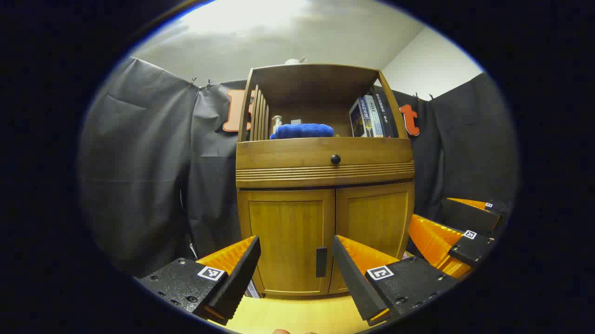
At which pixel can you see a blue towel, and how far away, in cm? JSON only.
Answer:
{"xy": [302, 131], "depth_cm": 41.7}

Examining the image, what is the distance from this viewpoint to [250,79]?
1.595ft

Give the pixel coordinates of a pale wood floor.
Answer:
(297, 315)

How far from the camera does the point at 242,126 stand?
43.2cm

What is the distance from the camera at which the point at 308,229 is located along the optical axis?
14.54 inches

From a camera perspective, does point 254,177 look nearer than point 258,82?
Yes

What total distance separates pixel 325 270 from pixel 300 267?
78 mm

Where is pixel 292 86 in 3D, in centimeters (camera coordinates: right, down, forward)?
(-2.6, -47.3, 63.7)

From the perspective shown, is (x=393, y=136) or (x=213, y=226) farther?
(x=213, y=226)

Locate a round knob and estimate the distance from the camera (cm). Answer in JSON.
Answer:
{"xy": [335, 158], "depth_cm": 36.1}

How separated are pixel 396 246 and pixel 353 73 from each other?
0.801 meters

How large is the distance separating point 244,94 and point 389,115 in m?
0.566

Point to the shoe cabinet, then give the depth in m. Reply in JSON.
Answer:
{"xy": [325, 195], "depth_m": 0.373}

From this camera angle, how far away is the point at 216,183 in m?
0.666

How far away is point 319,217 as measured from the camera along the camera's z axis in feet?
1.219

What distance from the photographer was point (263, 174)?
1.230 feet

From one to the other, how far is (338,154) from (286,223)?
25.0 centimetres

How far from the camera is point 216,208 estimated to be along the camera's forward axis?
2.120ft

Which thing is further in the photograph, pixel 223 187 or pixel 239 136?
pixel 223 187

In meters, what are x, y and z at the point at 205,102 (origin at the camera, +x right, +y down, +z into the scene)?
(-0.602, -0.505, 0.739)

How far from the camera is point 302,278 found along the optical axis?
1.182ft
